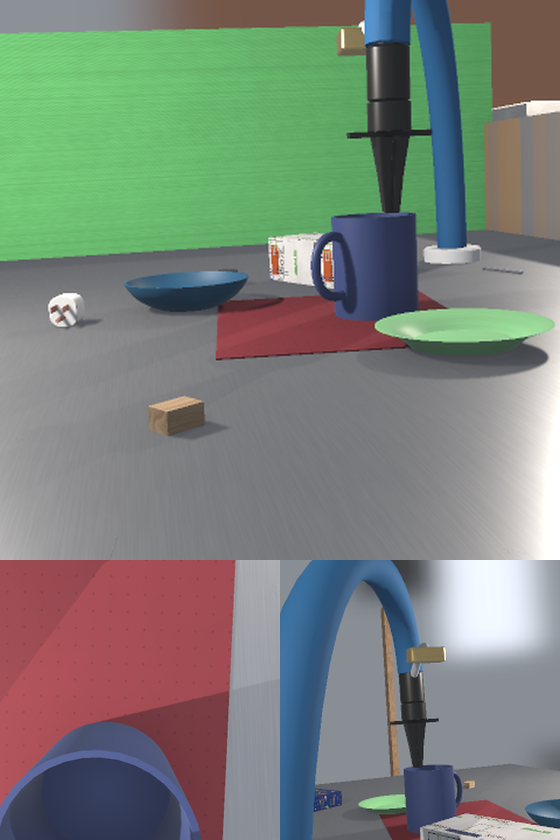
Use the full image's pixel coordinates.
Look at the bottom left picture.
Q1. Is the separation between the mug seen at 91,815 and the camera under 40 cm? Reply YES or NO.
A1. YES

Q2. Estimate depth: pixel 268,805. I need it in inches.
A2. 11 in

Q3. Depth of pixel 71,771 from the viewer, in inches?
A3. 11 in

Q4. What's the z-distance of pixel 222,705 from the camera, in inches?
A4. 11 in

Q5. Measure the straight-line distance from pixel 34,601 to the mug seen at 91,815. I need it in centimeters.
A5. 14 cm

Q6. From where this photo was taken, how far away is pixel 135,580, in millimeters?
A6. 274 mm

